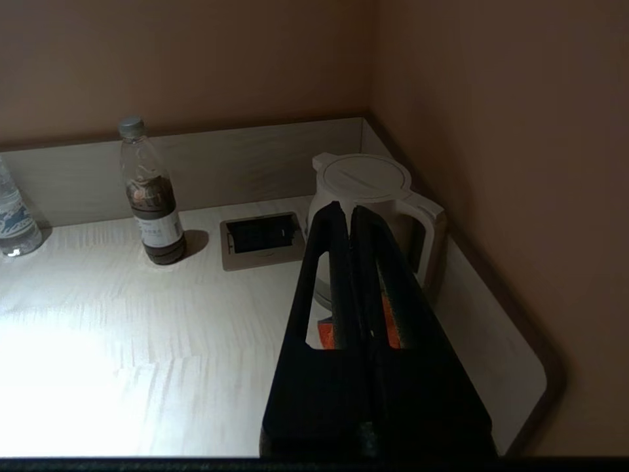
[INFO] pixel (206, 96) depth estimate: 66.7 cm
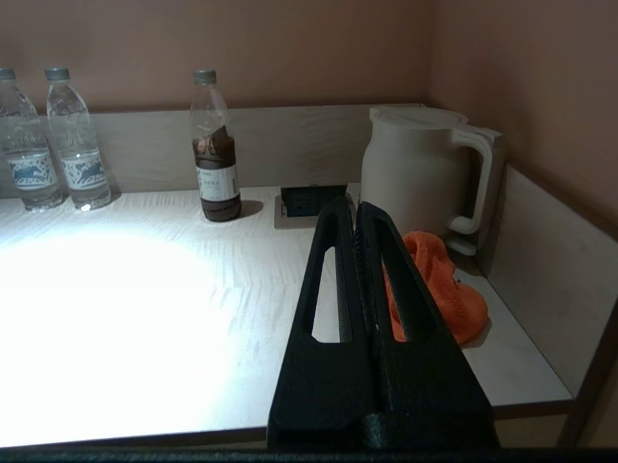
[INFO] pixel (140, 40) depth estimate: 68.1 cm
